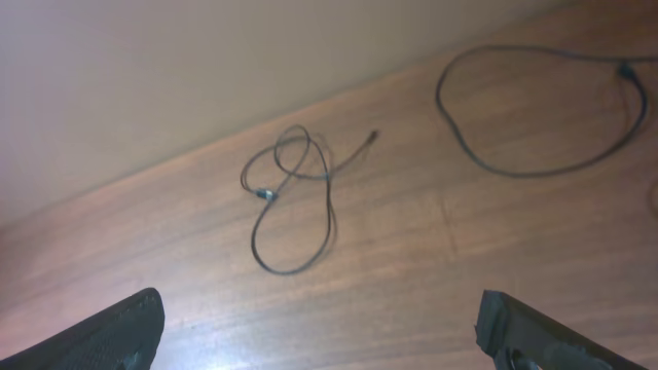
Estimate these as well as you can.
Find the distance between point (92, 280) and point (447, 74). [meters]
Straight line: 0.713 meters.
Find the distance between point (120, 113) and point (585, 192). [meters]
Straight line: 0.753 meters.
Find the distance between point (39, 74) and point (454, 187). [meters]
Straight line: 0.702 meters.
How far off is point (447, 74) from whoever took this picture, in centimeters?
It's 56.6 centimeters away.
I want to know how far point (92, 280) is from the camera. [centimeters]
Close to 58.0 centimeters.
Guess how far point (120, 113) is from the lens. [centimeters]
About 64.2 centimeters from the camera.
